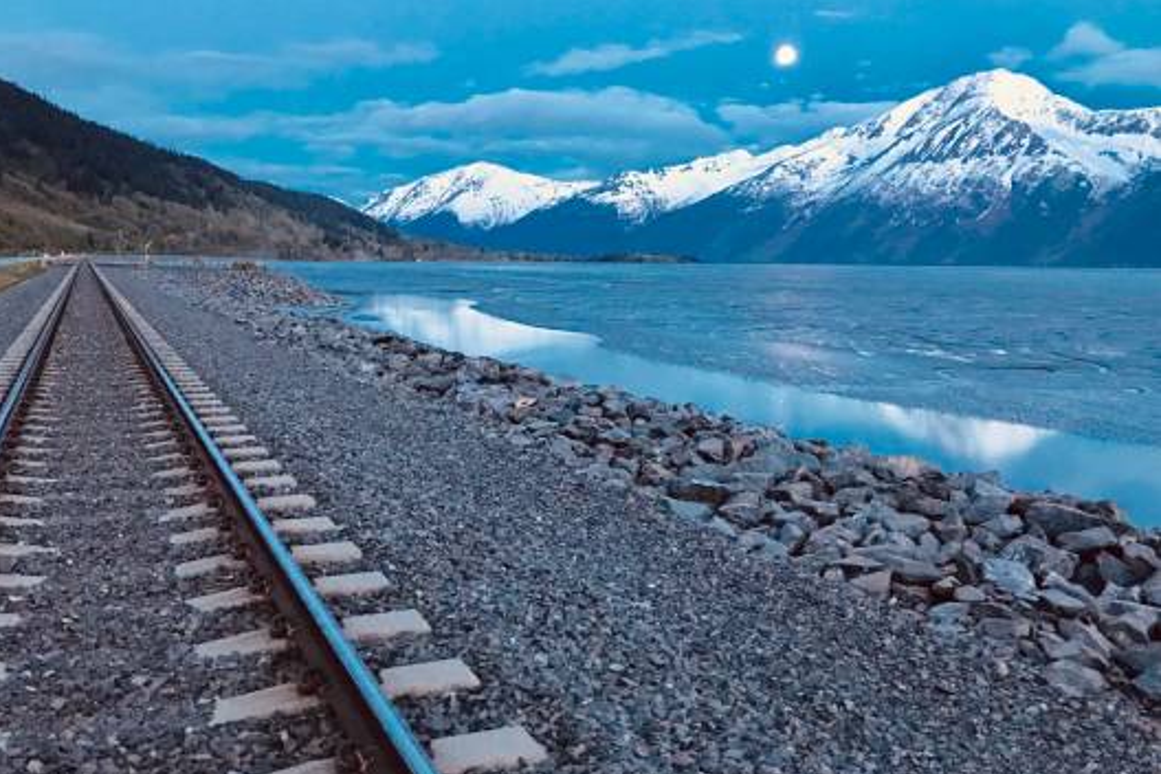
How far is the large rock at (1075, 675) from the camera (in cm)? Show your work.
Edges: (1045, 667), (1104, 690)
Physical size ~ 37.8 cm
Apparent size = sqrt((1104 - 1045)**2 + (690 - 667)**2) = 63 px
Focal length ~ 980 px
Depth = focal length * physical size / apparent size = 980 * 37.8 / 63 = 588.0 cm
